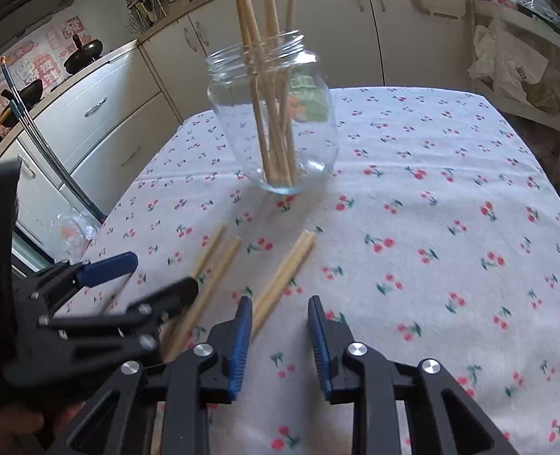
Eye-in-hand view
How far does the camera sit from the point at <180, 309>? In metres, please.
The depth is 0.128 metres.
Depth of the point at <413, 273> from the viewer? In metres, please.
About 0.123 metres from the camera.
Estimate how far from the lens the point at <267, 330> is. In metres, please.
About 0.126 metres from the camera.
